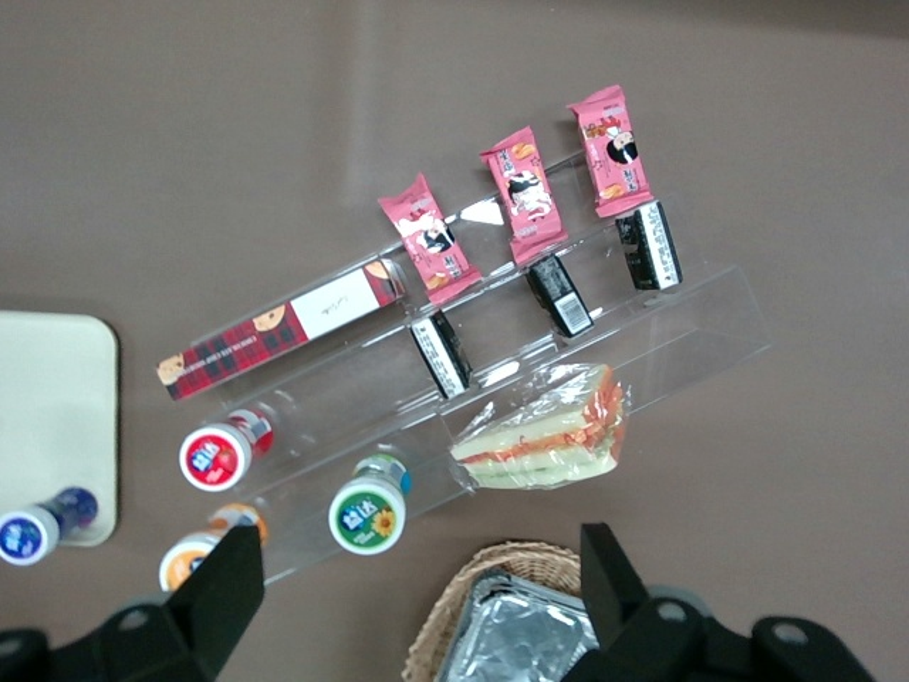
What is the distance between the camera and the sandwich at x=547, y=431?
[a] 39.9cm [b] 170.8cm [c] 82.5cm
a
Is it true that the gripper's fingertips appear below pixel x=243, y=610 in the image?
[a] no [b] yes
a
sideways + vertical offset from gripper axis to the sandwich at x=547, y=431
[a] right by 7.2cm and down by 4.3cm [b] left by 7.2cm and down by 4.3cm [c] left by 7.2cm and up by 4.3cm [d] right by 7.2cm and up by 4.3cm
a
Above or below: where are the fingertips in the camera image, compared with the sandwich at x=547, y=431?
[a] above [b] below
b
